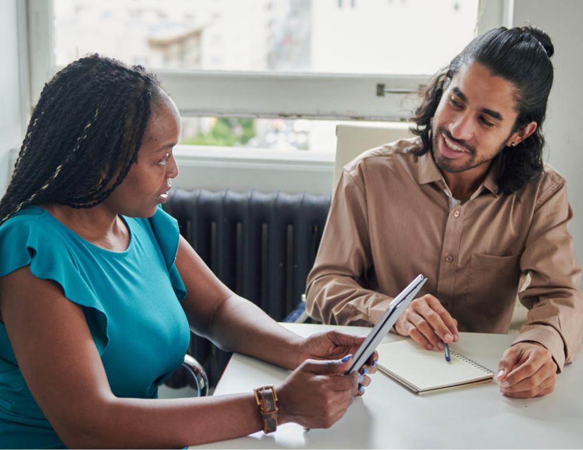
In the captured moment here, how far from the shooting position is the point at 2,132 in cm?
233

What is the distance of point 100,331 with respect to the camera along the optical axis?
1055 millimetres

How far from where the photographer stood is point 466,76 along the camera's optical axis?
60.9 inches

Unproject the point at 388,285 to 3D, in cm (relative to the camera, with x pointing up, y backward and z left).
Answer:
(-16, -169, -25)

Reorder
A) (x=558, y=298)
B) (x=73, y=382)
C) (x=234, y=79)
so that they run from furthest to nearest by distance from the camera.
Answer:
(x=234, y=79), (x=558, y=298), (x=73, y=382)

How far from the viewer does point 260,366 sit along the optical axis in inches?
48.9

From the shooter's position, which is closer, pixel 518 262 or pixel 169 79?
pixel 518 262

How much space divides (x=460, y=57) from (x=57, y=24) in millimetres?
1589

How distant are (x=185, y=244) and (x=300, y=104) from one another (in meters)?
1.13

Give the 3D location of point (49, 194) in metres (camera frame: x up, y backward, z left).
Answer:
(0.05, -1.08, 0.40)

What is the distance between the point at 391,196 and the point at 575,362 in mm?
591

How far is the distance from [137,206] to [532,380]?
76 cm

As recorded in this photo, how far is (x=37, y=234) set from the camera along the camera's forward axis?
1.03 m

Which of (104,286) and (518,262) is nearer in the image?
(104,286)

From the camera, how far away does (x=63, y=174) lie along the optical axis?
42.0 inches

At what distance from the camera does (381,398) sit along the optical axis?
3.67 feet

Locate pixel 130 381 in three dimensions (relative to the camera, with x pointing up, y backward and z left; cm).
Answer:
(-27, -115, 28)

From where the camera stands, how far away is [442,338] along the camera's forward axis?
129 cm

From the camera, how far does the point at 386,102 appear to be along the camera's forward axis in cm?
240

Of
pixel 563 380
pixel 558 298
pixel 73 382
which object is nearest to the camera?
pixel 73 382

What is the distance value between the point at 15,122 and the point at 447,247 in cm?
166

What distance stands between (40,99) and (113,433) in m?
0.56

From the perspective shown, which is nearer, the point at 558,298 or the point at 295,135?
the point at 558,298
